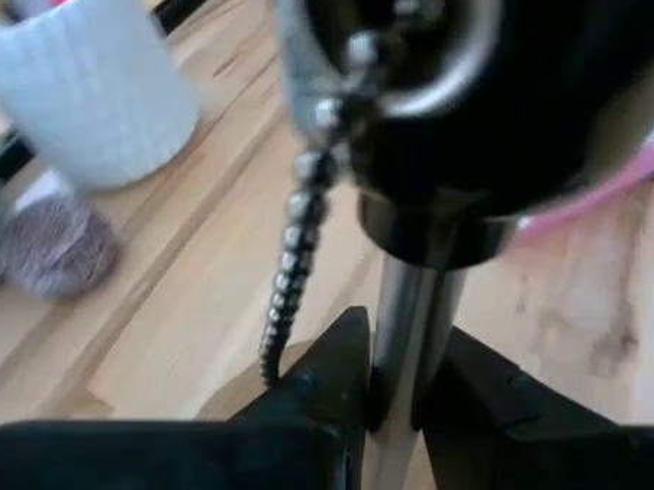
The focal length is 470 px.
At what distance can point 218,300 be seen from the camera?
0.272m

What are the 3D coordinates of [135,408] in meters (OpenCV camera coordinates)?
(-0.099, 0.085, 0.243)

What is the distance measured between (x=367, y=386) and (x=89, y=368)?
232 millimetres

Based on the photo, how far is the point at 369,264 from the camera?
0.264 m

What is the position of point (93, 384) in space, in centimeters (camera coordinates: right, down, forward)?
(-12.7, 7.6, 25.5)

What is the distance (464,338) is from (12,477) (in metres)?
0.069

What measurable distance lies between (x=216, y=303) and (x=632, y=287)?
21.8 centimetres

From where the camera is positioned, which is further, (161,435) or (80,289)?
(80,289)

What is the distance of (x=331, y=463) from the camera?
0.150 feet

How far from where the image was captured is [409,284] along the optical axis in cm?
6.9

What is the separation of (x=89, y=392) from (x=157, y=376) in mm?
39

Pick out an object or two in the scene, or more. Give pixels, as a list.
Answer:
- black socket (447, 70)
- bead chain (299, 231)

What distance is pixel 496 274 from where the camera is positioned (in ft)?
0.803

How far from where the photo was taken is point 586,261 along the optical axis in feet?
0.780

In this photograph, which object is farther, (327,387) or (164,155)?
(164,155)

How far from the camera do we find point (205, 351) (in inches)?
10.00

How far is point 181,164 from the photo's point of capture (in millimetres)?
352

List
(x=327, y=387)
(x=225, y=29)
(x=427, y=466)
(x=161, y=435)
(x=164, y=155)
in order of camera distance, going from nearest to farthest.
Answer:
(x=161, y=435), (x=327, y=387), (x=427, y=466), (x=164, y=155), (x=225, y=29)
